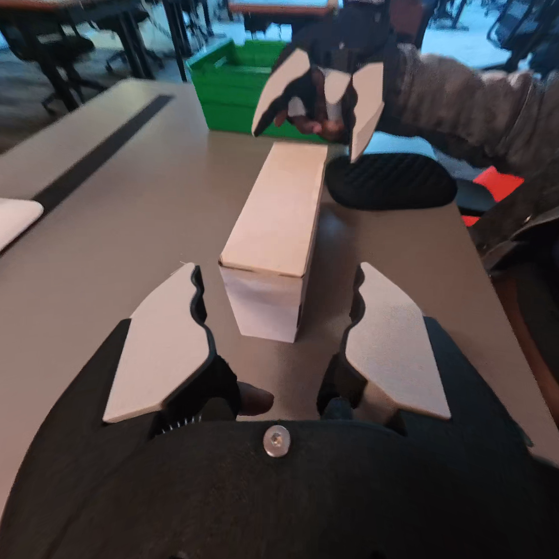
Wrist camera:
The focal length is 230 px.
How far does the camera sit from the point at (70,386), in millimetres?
64 mm
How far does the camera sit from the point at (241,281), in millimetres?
149 mm
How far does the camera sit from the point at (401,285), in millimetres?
255 mm
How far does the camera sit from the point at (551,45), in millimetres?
1900 mm
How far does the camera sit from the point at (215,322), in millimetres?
230 mm
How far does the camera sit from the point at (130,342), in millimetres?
77 mm
